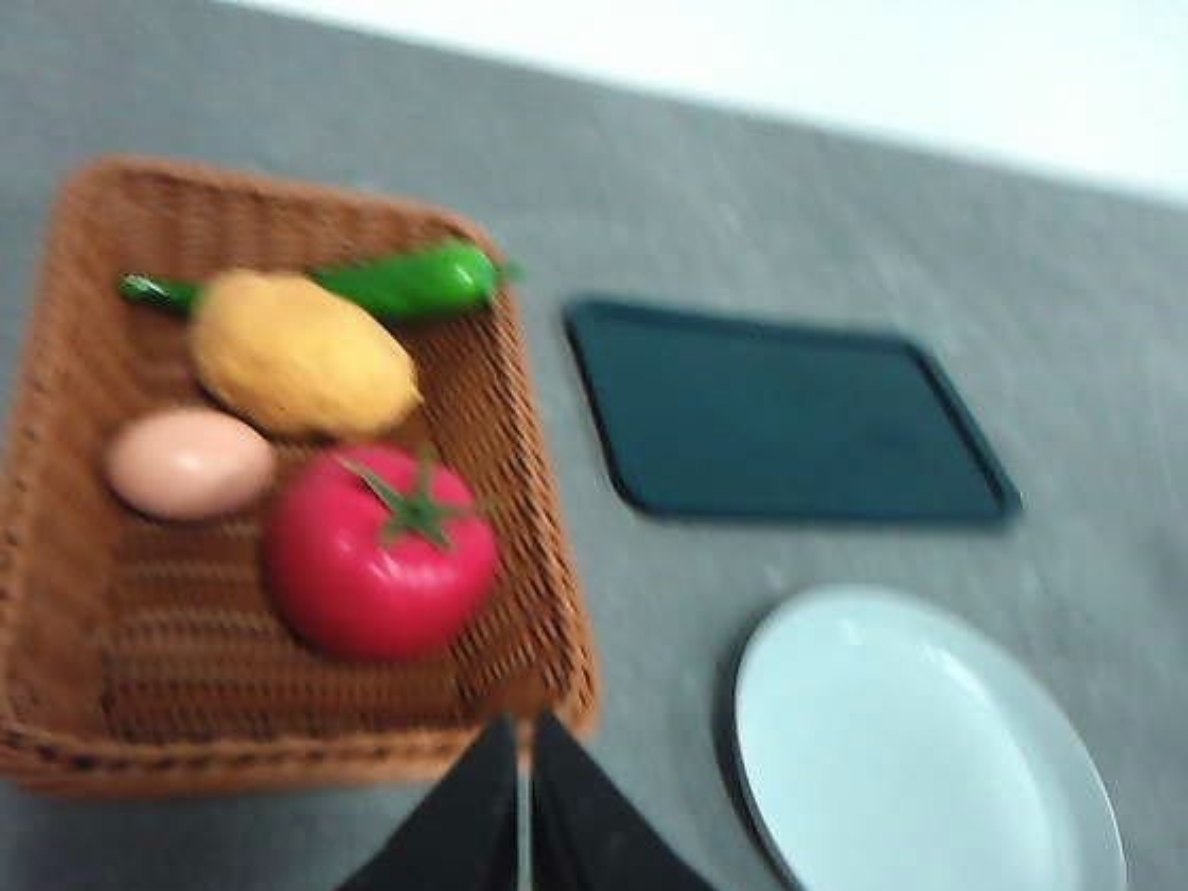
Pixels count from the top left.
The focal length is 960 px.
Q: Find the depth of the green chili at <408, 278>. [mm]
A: I'd estimate 439 mm.
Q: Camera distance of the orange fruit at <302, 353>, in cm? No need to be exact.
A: 38 cm or so.
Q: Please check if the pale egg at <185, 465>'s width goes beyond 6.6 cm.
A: No
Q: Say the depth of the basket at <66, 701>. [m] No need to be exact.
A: Somewhere near 0.31 m.
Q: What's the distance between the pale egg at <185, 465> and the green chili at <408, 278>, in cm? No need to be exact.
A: Just about 14 cm.
